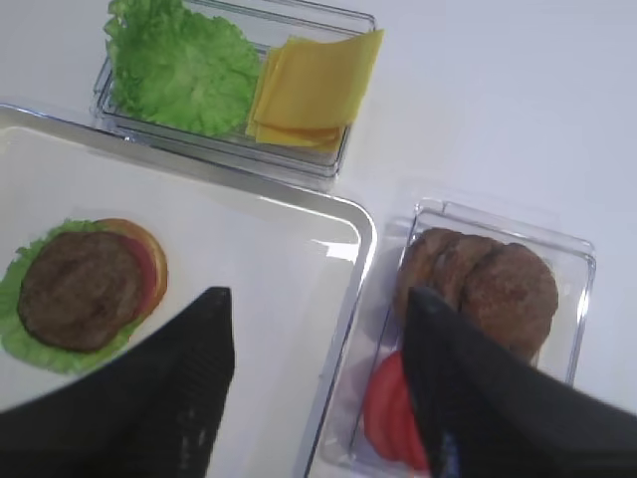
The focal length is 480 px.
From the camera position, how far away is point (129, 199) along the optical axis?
1.382 feet

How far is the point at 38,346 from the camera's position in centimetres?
37.1

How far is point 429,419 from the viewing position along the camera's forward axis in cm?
10.1

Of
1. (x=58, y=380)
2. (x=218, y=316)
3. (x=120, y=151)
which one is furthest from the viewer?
(x=120, y=151)

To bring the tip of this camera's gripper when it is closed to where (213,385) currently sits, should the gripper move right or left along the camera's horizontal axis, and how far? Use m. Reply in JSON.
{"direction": "left", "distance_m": 0.022}

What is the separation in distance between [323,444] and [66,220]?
276 millimetres

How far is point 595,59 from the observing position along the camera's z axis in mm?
446

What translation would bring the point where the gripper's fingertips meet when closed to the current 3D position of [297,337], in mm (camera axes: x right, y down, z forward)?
(-19, 66, 269)

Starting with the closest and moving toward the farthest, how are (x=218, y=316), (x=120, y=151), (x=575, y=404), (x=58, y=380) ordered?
(x=575, y=404) < (x=218, y=316) < (x=58, y=380) < (x=120, y=151)

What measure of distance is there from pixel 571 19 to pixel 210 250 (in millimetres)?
393

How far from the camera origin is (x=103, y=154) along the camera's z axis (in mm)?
432

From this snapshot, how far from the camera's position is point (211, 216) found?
0.417m

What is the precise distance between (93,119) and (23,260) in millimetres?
136

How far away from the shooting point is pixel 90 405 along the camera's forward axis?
66 mm

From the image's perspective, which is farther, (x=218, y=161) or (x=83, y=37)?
(x=83, y=37)

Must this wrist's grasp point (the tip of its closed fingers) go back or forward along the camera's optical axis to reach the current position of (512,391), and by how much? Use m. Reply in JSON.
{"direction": "back", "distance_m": 0.050}

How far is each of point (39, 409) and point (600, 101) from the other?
1.603ft

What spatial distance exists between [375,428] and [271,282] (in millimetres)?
140

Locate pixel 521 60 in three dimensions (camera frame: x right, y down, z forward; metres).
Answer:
(0.183, -0.150, 0.448)

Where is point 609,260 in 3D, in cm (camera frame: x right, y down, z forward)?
(23.9, 3.0, 40.6)

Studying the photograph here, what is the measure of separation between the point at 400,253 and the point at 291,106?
15.2cm

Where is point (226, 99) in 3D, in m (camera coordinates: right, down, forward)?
(-0.080, -0.105, 0.411)

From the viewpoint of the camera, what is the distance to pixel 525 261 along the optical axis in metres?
0.356

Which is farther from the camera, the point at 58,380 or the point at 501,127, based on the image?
the point at 501,127

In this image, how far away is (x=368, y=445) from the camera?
366 mm

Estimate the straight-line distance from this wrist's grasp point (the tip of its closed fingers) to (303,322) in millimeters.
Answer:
277

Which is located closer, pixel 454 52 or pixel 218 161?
pixel 218 161
